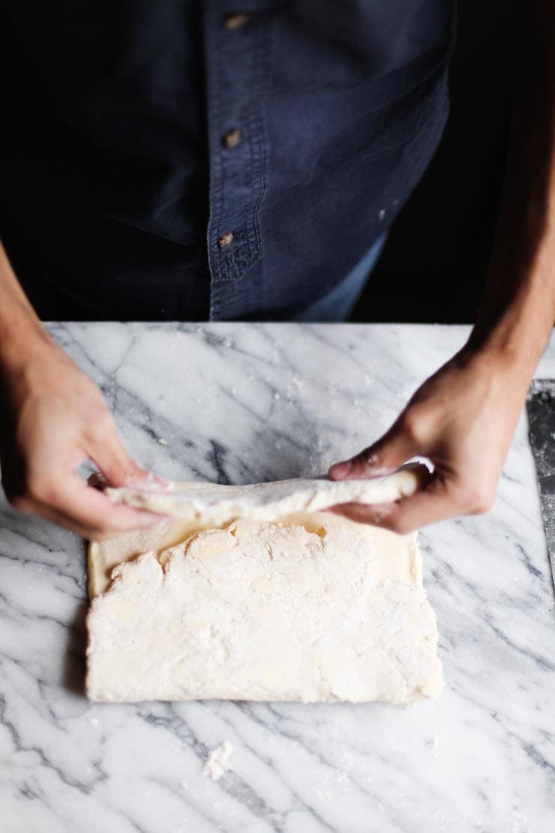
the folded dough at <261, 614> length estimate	0.24 meters
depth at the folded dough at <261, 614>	0.80 meters
